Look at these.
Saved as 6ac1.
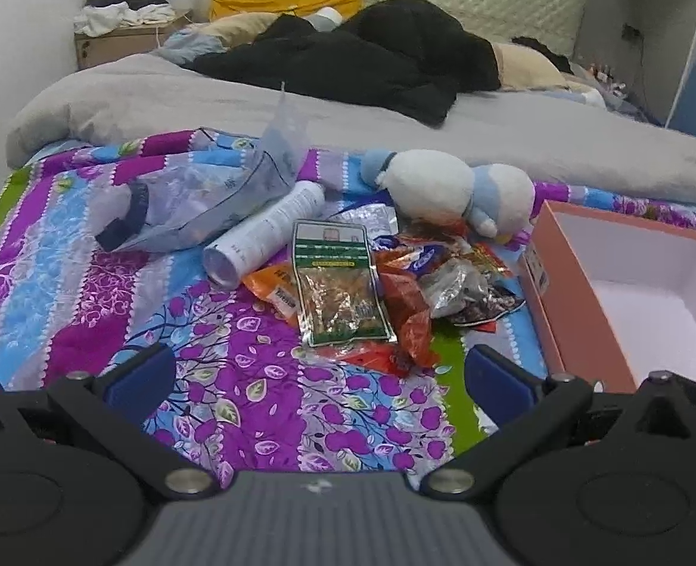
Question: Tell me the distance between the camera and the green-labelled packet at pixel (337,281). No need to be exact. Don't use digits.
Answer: five hundred two millimetres

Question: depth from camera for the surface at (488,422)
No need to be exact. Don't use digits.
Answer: four hundred twenty millimetres

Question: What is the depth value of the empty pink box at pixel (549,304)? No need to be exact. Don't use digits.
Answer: five hundred millimetres

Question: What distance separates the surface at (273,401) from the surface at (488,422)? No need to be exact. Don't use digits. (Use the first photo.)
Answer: two hundred fourteen millimetres

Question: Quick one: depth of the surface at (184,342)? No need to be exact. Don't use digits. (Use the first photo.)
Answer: four hundred thirty-three millimetres

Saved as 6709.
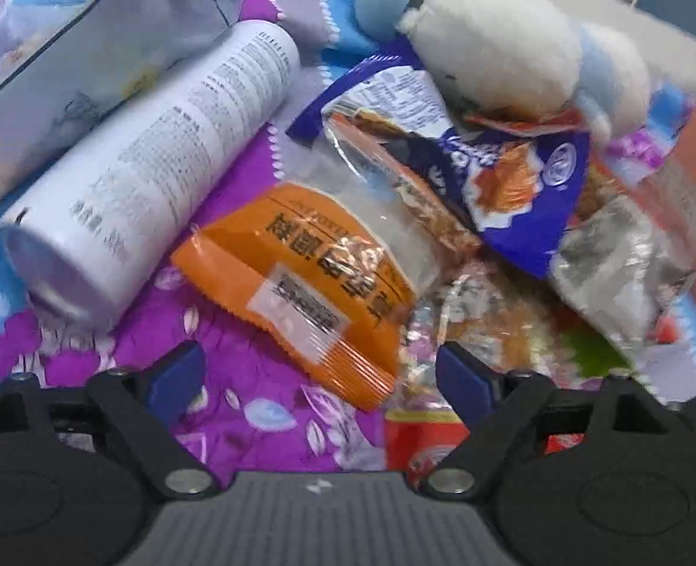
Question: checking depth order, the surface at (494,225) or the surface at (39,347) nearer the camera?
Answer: the surface at (39,347)

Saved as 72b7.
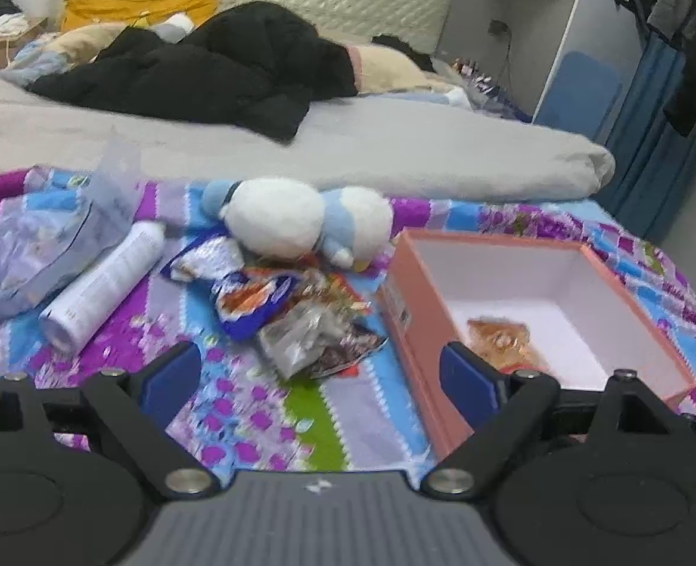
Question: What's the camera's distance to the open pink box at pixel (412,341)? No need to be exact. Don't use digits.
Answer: five hundred seven millimetres

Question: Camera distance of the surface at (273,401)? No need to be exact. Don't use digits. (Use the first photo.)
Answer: four hundred three millimetres

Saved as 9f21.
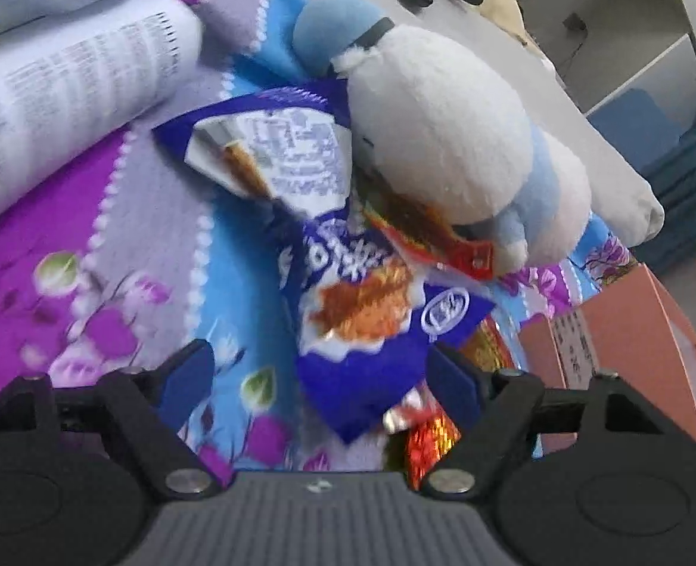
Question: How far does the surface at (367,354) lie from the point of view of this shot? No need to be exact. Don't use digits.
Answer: one hundred eighty-one millimetres

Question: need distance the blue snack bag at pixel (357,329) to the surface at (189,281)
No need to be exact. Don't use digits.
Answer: seventy millimetres

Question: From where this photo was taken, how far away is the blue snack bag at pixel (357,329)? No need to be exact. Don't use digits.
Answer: one hundred eighty-four millimetres

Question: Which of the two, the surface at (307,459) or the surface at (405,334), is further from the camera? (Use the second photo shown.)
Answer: the surface at (405,334)

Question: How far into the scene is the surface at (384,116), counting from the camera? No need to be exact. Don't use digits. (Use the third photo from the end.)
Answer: two hundred thirty-eight millimetres

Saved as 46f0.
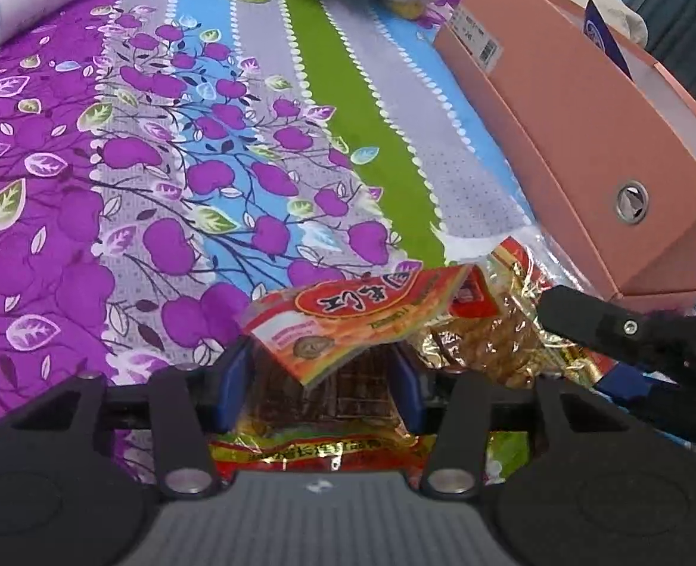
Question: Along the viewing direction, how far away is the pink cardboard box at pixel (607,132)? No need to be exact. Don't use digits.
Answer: two hundred thirty-three millimetres

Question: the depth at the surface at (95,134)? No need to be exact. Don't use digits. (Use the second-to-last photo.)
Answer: one hundred forty-three millimetres

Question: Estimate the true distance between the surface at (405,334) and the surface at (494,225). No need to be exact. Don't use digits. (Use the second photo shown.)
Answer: seventy-eight millimetres

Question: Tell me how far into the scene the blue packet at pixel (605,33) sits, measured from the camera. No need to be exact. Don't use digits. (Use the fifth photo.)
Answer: two hundred nineteen millimetres

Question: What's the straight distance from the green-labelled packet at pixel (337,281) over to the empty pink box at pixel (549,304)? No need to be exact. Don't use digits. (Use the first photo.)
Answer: two hundred fifty-five millimetres

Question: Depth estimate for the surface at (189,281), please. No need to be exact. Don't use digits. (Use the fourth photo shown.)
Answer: one hundred sixty-eight millimetres

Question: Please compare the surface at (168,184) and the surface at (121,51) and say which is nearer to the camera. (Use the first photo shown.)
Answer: the surface at (168,184)

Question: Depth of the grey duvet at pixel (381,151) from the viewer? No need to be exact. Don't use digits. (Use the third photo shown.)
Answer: eight hundred forty-five millimetres

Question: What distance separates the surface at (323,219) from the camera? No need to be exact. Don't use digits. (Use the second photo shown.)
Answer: one hundred seventy-five millimetres

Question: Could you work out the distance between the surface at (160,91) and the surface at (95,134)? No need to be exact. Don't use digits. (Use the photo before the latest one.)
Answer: forty-two millimetres

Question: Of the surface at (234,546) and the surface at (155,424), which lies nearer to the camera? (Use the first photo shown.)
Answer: the surface at (234,546)

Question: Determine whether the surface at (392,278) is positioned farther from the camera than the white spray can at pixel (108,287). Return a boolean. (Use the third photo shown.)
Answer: true

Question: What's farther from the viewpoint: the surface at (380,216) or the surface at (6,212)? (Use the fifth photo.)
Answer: the surface at (380,216)

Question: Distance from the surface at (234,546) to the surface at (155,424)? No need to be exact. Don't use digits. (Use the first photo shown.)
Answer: three hundred fifty-seven millimetres

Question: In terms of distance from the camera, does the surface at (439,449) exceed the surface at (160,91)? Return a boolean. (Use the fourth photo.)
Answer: true

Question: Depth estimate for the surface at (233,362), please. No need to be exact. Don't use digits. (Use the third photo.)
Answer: four hundred seventy-eight millimetres

